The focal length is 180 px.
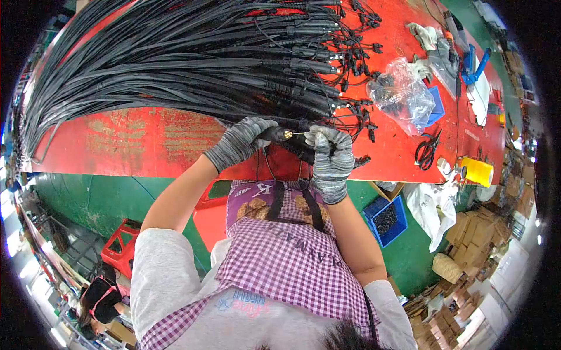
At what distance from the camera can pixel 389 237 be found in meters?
1.319

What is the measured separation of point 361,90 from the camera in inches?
18.91

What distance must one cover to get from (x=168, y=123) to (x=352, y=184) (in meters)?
1.288

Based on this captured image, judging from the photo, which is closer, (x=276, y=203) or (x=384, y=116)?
(x=276, y=203)

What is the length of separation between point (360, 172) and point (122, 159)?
867 mm

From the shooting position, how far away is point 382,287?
243 millimetres

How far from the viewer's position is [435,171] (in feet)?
1.821

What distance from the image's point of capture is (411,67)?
0.425 meters

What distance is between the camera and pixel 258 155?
525 mm

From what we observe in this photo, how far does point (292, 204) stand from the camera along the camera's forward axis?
1.347ft

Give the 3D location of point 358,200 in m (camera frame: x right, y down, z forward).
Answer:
(0.676, 0.182, 1.351)

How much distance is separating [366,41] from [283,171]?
0.558 meters

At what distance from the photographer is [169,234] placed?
0.250 m

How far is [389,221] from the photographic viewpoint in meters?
1.372

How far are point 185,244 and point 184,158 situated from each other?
0.336 m

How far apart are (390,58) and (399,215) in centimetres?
135.7

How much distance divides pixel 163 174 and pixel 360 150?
26.27 inches

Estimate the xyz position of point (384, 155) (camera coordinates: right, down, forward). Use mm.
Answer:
(382, -81, 543)

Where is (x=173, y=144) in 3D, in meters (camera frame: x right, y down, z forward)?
(-0.319, -0.107, 0.493)

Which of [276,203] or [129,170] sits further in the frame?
[129,170]
